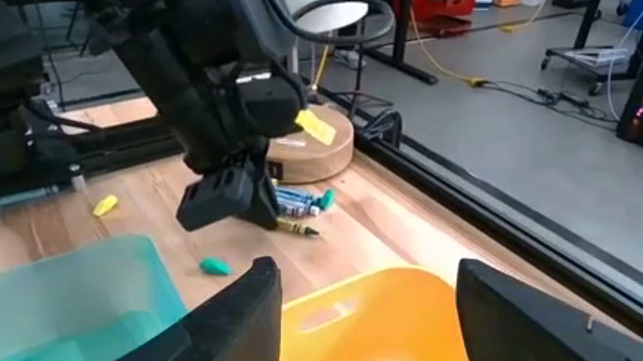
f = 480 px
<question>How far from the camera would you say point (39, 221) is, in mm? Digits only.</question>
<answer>463</answer>
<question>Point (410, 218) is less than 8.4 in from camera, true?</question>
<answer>Nope.</answer>
